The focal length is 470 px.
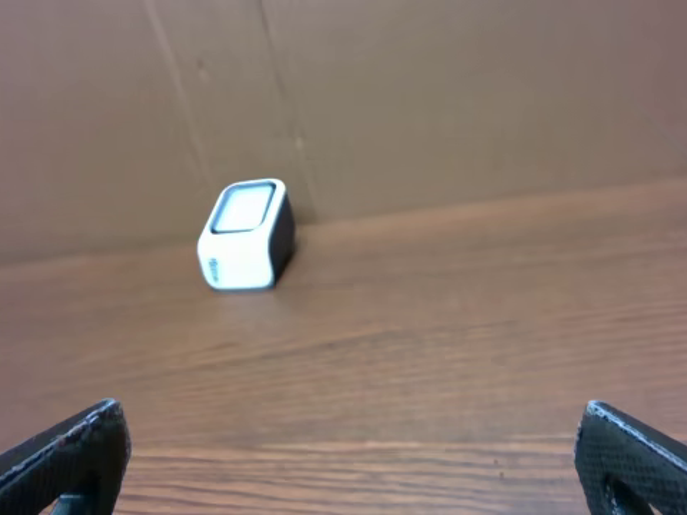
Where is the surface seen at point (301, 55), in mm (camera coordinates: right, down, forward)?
(-52, -253, 576)

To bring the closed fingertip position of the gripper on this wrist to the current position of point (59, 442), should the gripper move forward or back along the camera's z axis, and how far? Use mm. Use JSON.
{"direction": "back", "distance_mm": 20}

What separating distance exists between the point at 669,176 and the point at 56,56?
81.5 centimetres

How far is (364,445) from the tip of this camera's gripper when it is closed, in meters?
0.245

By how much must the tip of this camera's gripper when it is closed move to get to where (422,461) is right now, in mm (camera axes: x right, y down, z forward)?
(51, 98, 206)

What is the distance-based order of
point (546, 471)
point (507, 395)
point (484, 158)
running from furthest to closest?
1. point (484, 158)
2. point (507, 395)
3. point (546, 471)

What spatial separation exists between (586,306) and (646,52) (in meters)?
0.333

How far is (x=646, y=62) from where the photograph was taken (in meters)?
0.524

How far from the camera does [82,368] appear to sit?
477 mm

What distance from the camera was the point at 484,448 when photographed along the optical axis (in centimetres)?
29.9

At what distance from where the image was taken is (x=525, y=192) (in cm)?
61.6

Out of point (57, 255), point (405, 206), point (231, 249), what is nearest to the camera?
point (231, 249)

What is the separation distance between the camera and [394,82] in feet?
1.887

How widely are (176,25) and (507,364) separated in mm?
550

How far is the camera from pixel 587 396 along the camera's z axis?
0.315m

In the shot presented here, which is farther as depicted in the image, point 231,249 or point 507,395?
point 231,249

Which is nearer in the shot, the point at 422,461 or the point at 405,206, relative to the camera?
the point at 422,461

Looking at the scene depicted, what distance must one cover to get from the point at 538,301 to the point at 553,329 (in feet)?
0.139

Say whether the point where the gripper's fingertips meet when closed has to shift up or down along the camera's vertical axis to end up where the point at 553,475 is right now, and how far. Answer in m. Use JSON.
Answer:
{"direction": "down", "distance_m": 0.095}

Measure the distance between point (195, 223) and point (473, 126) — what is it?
1.417 feet

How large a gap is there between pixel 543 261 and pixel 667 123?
0.266 m

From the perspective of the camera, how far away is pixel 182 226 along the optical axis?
72.6cm

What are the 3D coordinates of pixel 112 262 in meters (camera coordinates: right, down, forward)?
(-0.352, 0.007, 0.708)

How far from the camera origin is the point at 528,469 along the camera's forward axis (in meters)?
0.280

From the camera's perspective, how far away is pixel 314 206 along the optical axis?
2.216 feet

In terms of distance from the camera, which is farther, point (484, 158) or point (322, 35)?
point (484, 158)

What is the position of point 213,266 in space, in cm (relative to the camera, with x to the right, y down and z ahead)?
(-15.0, 1.1, 54.0)
